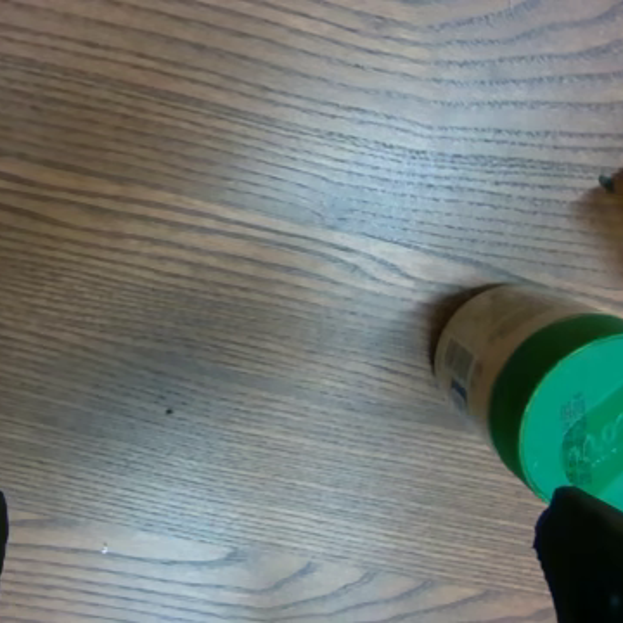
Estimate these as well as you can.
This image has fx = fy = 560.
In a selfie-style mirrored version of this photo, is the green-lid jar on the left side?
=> yes
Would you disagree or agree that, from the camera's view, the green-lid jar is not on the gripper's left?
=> agree
